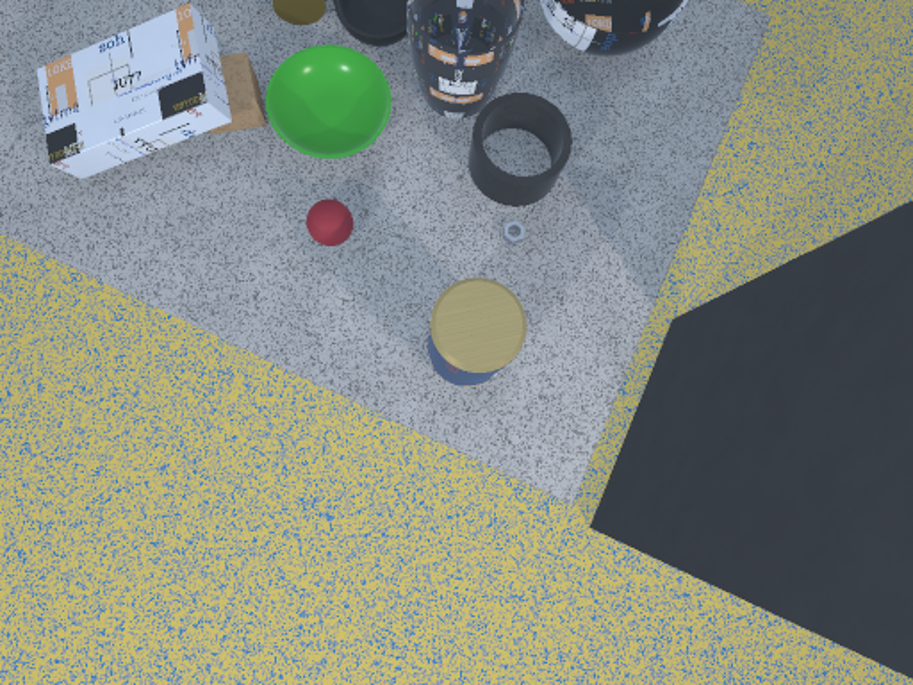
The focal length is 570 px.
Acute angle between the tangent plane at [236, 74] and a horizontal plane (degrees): 0
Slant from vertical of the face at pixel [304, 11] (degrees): 0
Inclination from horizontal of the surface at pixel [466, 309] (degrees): 0
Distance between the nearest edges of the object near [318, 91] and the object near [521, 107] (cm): 8.0
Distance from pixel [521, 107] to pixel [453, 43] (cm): 10.6
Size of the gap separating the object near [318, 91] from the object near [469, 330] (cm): 17.0
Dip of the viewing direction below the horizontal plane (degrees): 79
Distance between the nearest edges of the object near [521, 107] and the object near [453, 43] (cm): 0.9
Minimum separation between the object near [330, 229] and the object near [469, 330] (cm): 11.2
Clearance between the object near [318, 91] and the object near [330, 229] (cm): 3.9
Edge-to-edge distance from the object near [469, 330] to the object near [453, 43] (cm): 18.6
